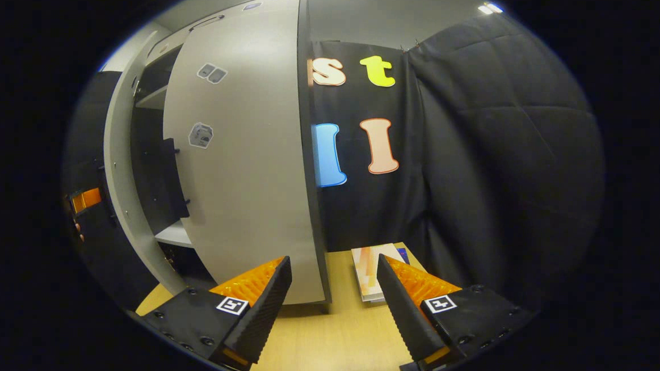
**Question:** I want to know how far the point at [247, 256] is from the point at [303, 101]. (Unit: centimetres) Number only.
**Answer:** 34.4

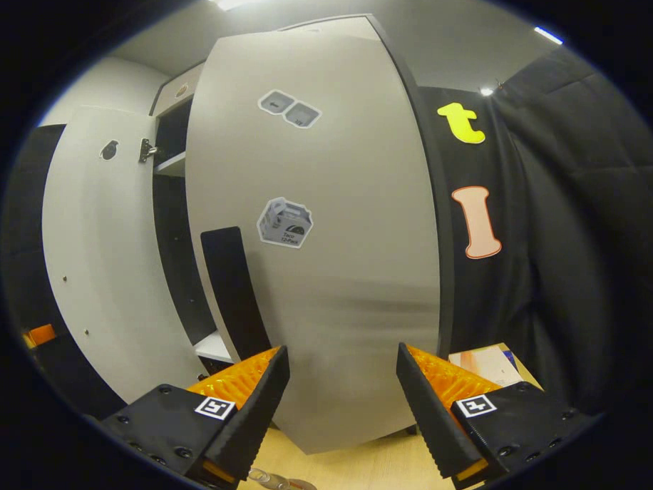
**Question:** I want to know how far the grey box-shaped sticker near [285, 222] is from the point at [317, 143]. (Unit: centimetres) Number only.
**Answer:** 11.4

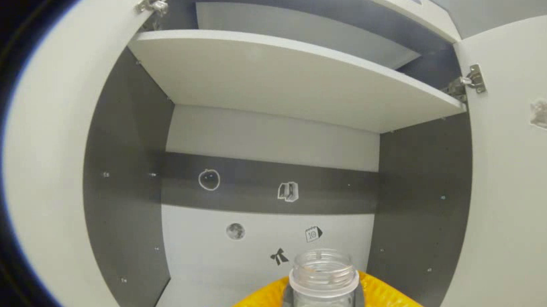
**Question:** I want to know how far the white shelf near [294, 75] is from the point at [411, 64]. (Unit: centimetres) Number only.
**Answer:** 32.8

